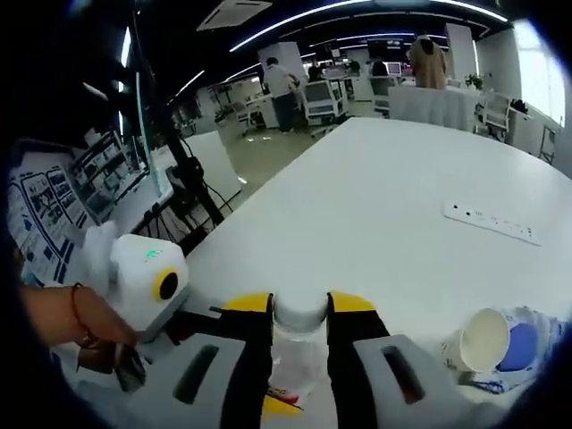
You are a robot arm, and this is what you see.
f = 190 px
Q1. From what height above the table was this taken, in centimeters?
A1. 25.4

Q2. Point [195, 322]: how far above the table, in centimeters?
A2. 11.2

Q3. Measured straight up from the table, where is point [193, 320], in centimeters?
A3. 11.5

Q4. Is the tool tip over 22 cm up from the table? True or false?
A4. false

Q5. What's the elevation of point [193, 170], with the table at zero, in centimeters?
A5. 12.5

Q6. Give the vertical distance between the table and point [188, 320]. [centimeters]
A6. 11.8

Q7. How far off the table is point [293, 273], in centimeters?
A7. 0.0

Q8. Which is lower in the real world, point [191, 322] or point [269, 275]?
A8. point [269, 275]

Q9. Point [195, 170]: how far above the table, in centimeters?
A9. 12.1

